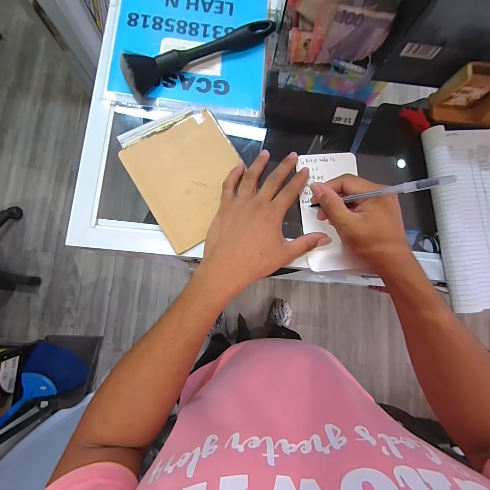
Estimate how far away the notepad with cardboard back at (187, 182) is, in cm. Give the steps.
Edges: (133, 128), (202, 242)
Physical size across the line of sight ≈ 17.6 cm
Size in pixels = √((202 - 133)² + (242 - 128)²) = 133 px
Focal length ≈ 250 px
Depth = focal length · physical size / size in pixels = 250 · 17.6 / 133 = 33.1 cm
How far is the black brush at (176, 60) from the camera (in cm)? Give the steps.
Edges: (131, 93), (275, 22)
Physical size across the line of sight ≈ 21.7 cm
Size in pixels = √((275 - 131)² + (93 - 22)²) = 161 px
Depth = focal length · physical size / size in pixels = 250 · 21.7 / 161 = 33.7 cm
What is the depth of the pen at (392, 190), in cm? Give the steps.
Edges: (342, 200), (456, 178)
Physical size across the line of sight ≈ 12.8 cm
Size in pixels = √((456 - 342)² + (200 - 178)²) = 116 px
Depth = focal length · physical size / size in pixels = 250 · 12.8 / 116 = 27.6 cm
